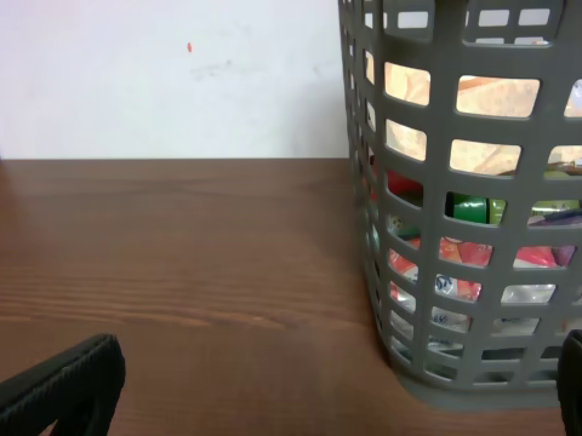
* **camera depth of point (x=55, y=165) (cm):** 65.4
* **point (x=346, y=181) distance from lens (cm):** 55.5
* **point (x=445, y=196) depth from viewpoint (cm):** 15.8
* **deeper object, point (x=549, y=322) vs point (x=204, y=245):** point (x=204, y=245)
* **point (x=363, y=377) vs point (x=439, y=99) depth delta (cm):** 14.6
